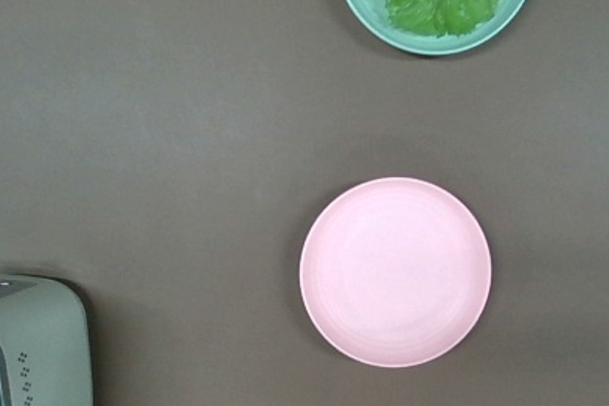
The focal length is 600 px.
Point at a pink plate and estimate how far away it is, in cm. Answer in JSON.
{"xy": [396, 265], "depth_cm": 64.5}
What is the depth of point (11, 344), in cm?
50.4
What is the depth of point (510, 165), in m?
0.634
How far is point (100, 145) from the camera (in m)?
0.622
